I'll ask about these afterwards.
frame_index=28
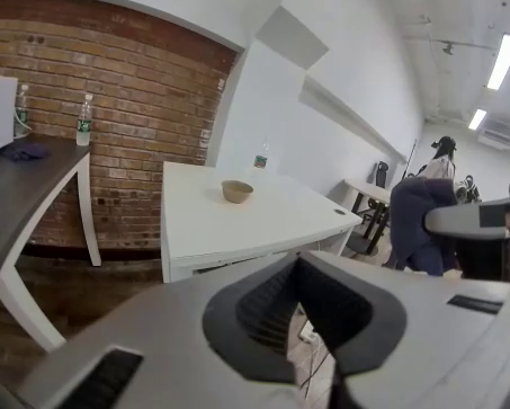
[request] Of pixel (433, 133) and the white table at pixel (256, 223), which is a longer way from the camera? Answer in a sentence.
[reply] I'd go with pixel (433, 133).
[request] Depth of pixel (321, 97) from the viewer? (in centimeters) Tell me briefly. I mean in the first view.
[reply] 126 centimeters from the camera.
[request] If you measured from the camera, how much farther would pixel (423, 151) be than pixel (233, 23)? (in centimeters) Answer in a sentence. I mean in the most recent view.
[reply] It's 275 centimeters deeper.
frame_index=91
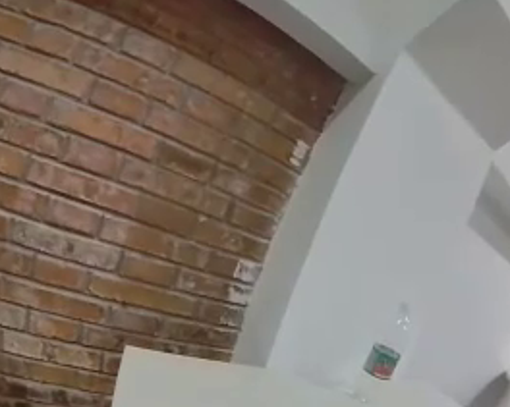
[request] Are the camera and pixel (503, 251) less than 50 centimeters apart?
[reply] no
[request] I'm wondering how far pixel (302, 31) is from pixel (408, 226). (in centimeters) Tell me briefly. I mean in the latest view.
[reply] Roughly 48 centimeters.
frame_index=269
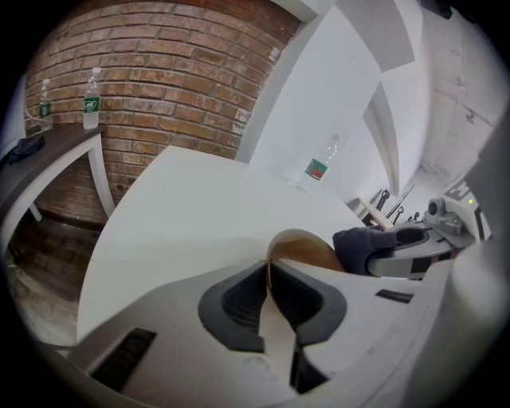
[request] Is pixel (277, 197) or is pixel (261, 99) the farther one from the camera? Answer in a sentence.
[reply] It would be pixel (261, 99).
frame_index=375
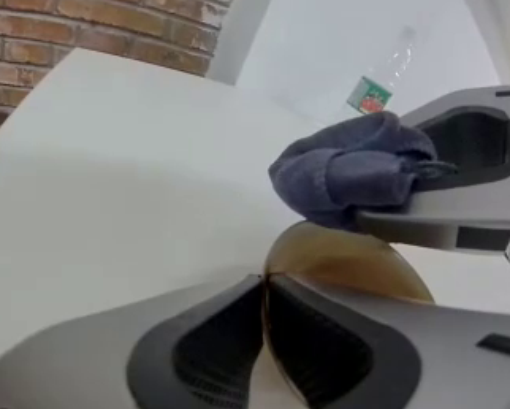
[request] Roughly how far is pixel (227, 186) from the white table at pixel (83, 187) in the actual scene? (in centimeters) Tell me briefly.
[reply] About 11 centimeters, straight-line.
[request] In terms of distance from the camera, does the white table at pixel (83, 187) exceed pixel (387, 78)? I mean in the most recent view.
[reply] no
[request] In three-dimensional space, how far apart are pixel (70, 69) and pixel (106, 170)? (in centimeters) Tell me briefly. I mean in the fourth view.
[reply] Somewhere around 17 centimeters.
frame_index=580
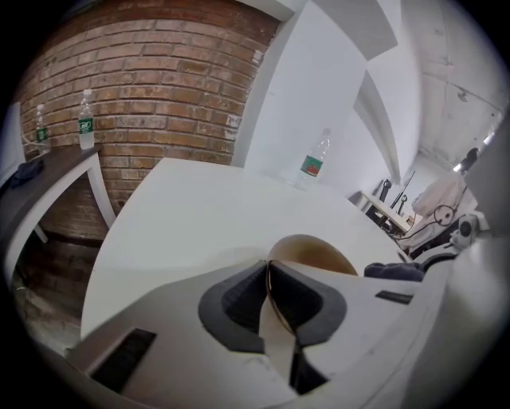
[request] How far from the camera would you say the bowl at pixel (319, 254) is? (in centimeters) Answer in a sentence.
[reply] The camera is 14 centimeters from the bowl at pixel (319, 254).
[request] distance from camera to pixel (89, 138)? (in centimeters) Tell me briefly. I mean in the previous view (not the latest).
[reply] Maybe 16 centimeters.
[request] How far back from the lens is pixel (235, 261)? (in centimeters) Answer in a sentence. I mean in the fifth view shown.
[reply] That's 14 centimeters.
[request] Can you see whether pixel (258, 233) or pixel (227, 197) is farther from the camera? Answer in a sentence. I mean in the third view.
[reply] Pixel (227, 197) is further away.
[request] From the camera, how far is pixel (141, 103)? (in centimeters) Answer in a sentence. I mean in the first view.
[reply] It's about 70 centimeters away.
